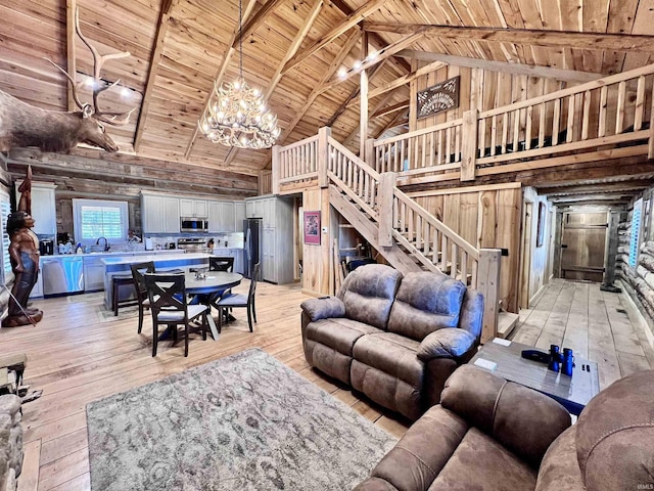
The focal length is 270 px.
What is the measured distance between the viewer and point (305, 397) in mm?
2426

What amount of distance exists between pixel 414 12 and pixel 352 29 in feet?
6.98

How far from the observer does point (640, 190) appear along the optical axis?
16.1 ft

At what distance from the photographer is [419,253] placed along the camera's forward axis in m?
3.88

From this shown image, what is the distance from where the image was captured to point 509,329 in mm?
3611

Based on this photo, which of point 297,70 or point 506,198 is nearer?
point 506,198

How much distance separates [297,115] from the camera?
7.44m

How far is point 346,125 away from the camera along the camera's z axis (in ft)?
28.5

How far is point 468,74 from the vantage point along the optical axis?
5.23 m

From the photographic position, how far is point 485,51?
4.68 m

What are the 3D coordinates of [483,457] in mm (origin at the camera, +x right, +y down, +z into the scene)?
(690, 933, 1202)

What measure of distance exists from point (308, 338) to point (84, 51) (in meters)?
6.11

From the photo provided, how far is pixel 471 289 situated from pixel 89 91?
7.30m

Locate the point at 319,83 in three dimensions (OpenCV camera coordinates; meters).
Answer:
(-0.19, -4.07, 6.86)

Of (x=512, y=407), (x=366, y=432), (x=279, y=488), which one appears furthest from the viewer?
(x=366, y=432)

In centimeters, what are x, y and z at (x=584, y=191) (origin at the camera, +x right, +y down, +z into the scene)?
(478, -100, 508)

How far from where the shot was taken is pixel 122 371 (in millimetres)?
2832

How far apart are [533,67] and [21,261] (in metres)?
8.41

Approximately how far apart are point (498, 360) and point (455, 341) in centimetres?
29

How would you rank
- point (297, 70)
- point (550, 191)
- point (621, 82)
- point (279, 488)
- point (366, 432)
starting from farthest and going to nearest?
point (297, 70) → point (550, 191) → point (621, 82) → point (366, 432) → point (279, 488)

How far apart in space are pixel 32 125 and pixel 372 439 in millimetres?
4802

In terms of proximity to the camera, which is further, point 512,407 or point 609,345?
point 609,345
